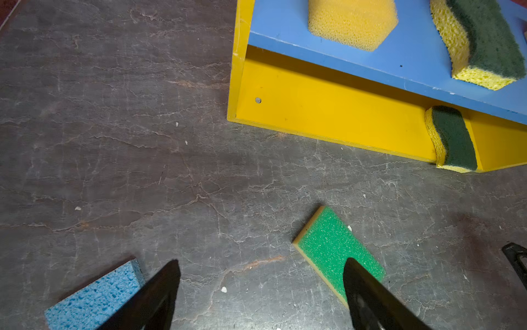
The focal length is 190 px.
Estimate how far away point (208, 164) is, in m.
0.257
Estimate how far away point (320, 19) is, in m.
0.153
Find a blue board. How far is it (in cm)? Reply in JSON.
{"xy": [414, 48], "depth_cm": 19.3}
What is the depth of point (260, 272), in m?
0.236
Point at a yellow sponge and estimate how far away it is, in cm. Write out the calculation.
Pixel: (357, 23)
Opposite edges: (308, 25), (395, 25)
Size in pixels = 395 - 308 = 87 px
Real size ≈ 7.1 cm
Depth = focal length * real size / size in pixels = 190 * 7.1 / 87 = 15.5 cm
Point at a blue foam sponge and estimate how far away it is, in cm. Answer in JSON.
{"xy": [88, 307], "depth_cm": 18.0}
